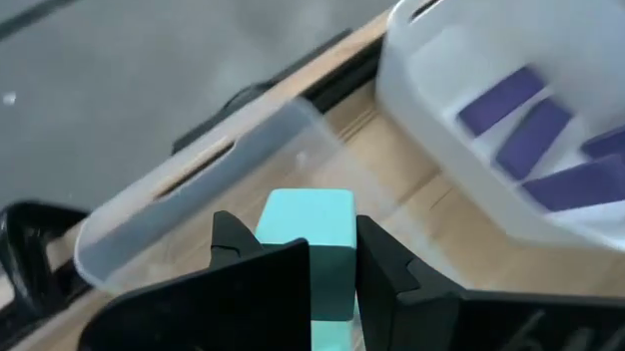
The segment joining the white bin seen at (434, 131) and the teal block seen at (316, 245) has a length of 17.1cm.
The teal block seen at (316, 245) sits 8.5cm from the camera.
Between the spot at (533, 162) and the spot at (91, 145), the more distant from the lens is the spot at (91, 145).
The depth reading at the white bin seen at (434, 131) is 22.5cm.
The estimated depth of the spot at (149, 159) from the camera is 102.6cm.
